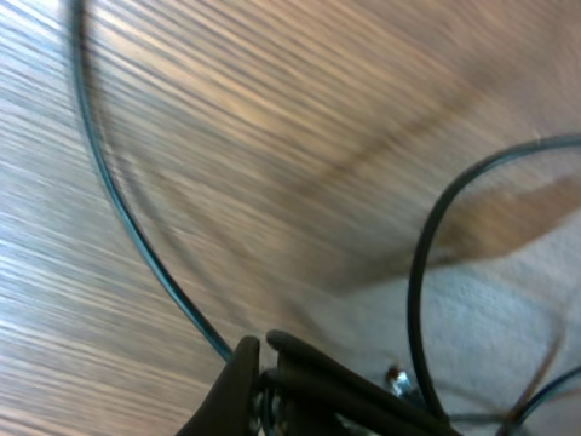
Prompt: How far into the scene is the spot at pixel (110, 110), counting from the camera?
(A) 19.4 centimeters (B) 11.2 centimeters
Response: (B)

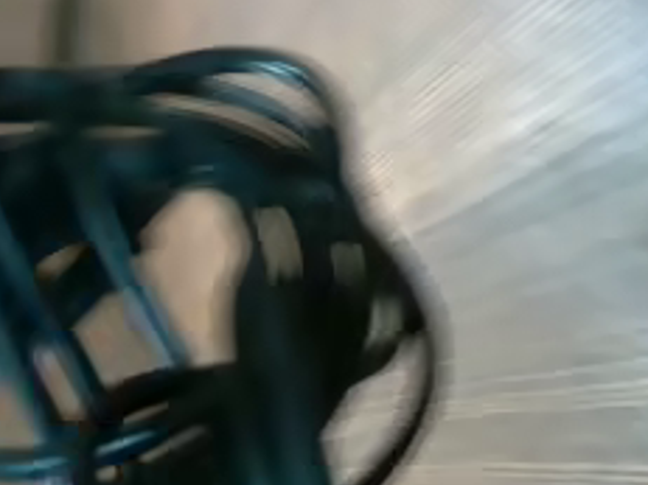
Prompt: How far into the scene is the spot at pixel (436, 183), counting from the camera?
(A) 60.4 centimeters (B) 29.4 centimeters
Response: (B)

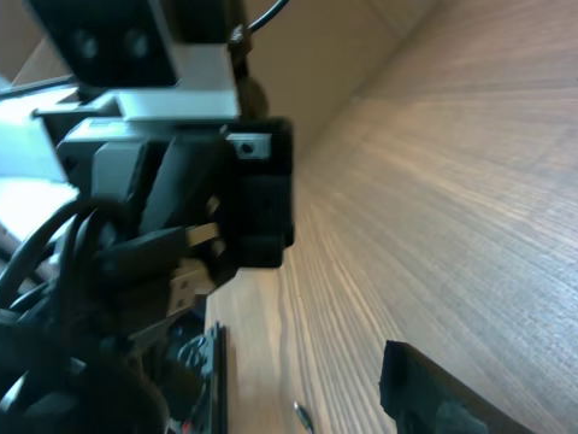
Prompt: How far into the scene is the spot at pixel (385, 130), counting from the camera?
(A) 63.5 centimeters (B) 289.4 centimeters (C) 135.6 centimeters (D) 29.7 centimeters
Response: (A)

